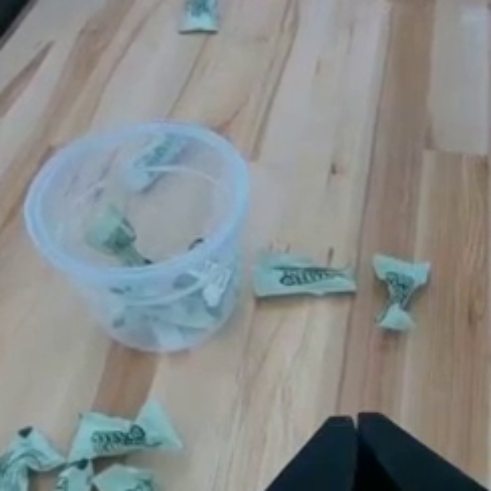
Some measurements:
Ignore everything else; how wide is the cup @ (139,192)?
9.4 cm
